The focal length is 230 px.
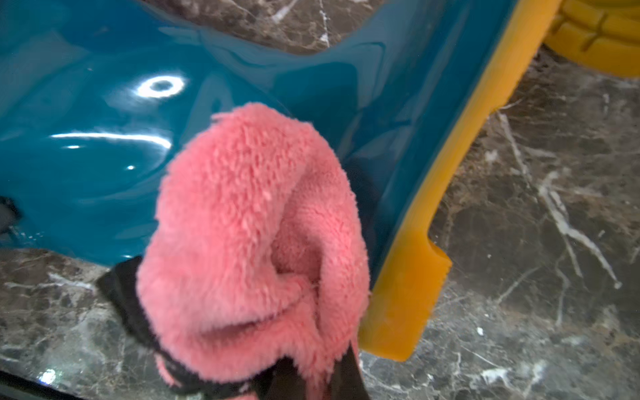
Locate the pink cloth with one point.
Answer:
[248,225]

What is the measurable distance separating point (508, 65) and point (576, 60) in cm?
10.2

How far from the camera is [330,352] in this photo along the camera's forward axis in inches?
2.71

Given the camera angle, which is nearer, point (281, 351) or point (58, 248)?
point (281, 351)

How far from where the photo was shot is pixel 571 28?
0.417 ft

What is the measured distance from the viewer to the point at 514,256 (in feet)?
0.511

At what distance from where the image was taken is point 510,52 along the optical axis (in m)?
0.081

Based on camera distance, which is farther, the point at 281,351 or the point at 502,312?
the point at 502,312

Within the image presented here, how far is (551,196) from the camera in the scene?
153 mm

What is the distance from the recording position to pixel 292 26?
0.155m

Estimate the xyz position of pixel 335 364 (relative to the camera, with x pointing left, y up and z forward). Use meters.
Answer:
(-0.004, -0.045, 0.067)

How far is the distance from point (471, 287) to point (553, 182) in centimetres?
8.6

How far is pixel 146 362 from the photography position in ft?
0.564

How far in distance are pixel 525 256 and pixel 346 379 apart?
0.536 feet

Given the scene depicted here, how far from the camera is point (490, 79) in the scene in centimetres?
8.4

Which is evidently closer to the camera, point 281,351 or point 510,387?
point 281,351

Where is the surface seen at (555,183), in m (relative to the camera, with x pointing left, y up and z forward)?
(-0.159, 0.010, 0.153)

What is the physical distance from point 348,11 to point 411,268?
6.26 inches
